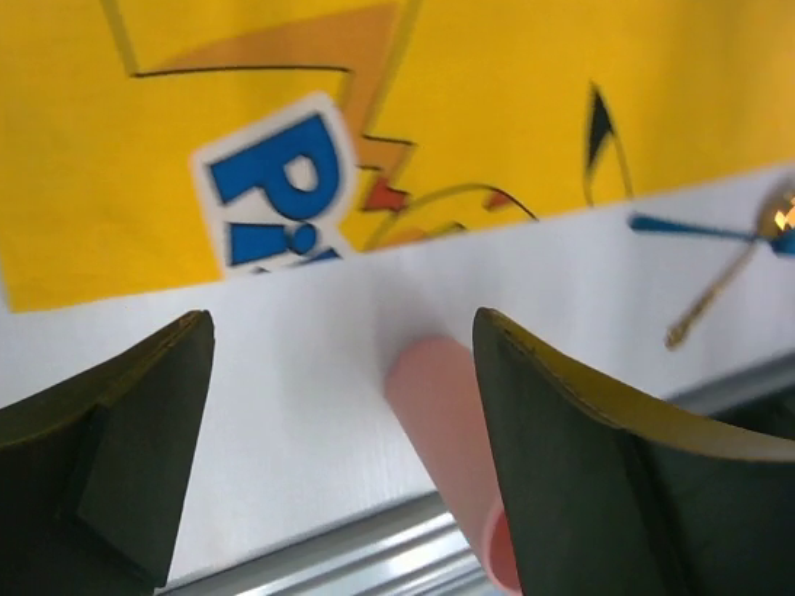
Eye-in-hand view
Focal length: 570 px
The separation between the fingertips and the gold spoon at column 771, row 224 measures 44.7 centimetres.
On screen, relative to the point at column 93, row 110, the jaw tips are lower.
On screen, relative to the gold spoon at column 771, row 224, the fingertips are lower.
